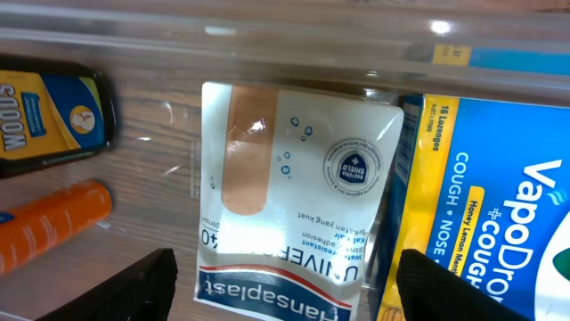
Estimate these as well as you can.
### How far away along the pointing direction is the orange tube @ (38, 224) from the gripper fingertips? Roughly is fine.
roughly 4 centimeters

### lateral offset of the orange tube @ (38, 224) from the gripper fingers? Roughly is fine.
12 centimeters left

